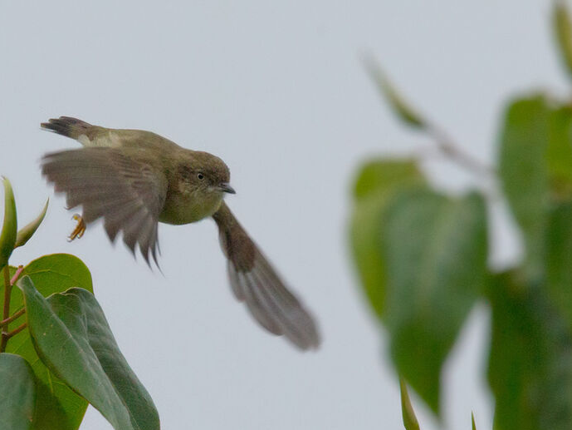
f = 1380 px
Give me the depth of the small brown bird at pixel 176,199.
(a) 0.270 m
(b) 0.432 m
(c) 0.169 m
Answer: (b) 0.432 m
